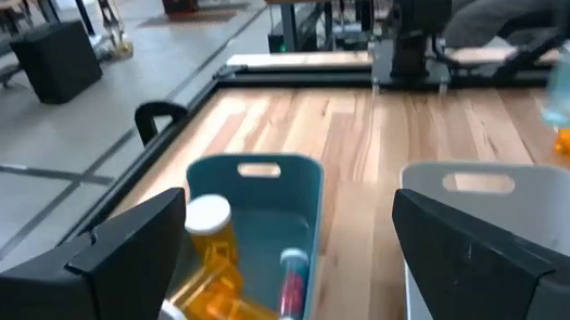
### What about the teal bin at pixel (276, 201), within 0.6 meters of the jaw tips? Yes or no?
yes

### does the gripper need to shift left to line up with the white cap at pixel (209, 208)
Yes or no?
yes

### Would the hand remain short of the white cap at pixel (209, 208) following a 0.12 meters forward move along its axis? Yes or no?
yes

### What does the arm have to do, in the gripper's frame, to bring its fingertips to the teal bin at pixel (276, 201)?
right: 0.002 meters, down: 0.139 meters and forward: 0.254 meters

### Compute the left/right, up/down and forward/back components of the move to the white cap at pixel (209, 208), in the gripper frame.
left: 0.062 meters, down: 0.109 meters and forward: 0.185 meters

